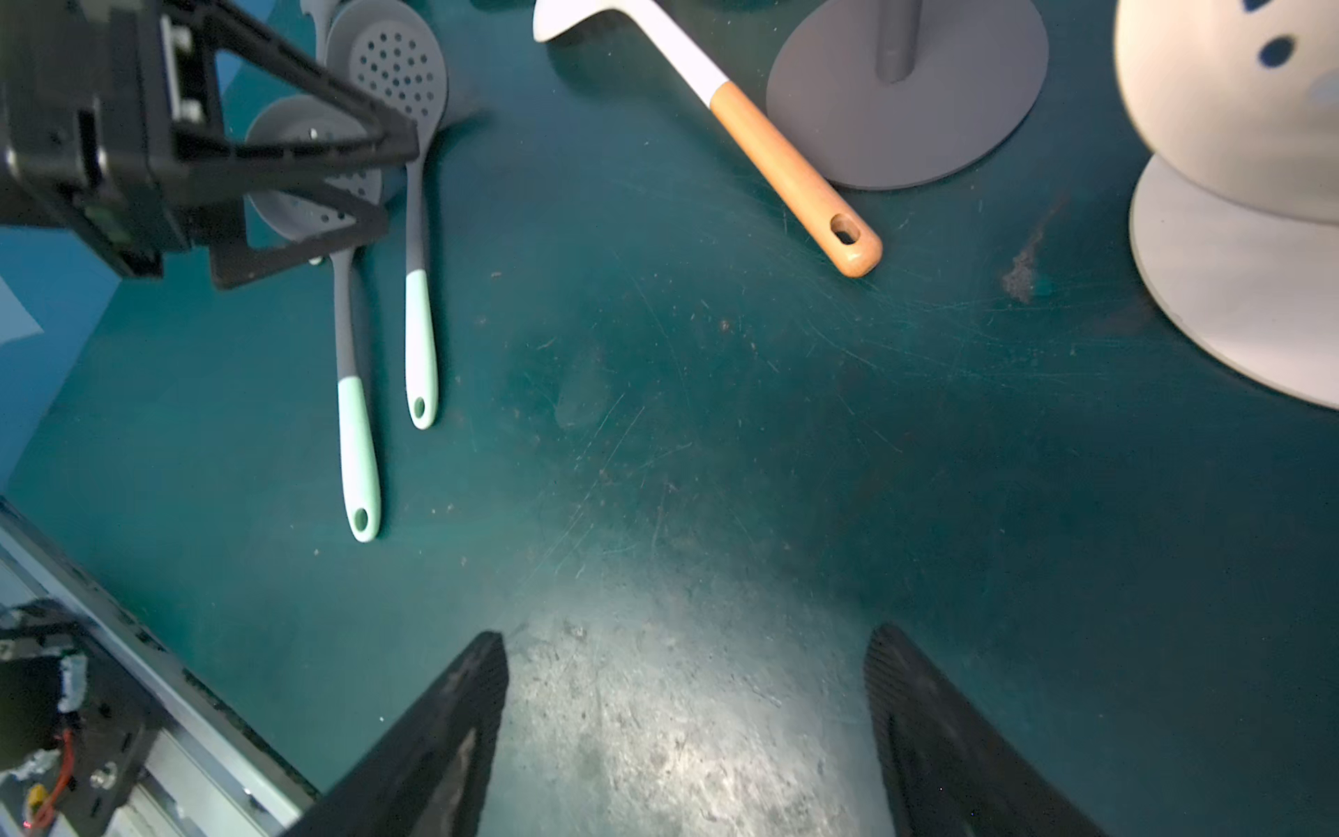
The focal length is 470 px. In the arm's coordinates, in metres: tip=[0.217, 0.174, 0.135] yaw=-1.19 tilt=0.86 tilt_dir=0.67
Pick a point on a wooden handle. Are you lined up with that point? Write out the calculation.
Wooden handle: pixel (825, 213)
Spot straight below the gripper: (764, 613)
Error right in the picture ≈ 0.044 m
Error up in the picture ≈ 0.171 m
Picture right, in the arm's axes = (cos(yaw), sin(yaw)) = (cos(-1.19), sin(-1.19)) = (0.372, -0.928)
Picture up, in the arm's axes = (-sin(yaw), cos(yaw)) = (0.928, 0.372)
Move = error right * picture right + error up * picture up = 0.044 * (0.372, -0.928) + 0.171 * (0.928, 0.372) = (0.175, 0.023) m
Goal = tip + move = (0.217, 0.174) + (0.175, 0.023) = (0.392, 0.197) m
Length of the move = sqrt(0.175^2 + 0.023^2) = 0.177 m
Lined up (within 0.02 m)? 0.177 >= 0.02, so no
